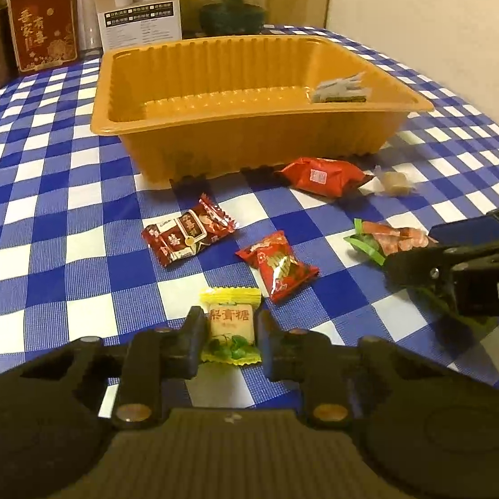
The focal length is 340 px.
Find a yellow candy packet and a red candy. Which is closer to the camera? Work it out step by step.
Yellow candy packet: at (232, 339), depth ≈ 14.6 cm
Red candy: at (331, 178), depth ≈ 22.2 cm
Comparison: 14.6 < 22.2
Answer: yellow candy packet
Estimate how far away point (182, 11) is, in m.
0.56
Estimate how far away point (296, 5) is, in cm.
63.3
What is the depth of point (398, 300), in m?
0.18
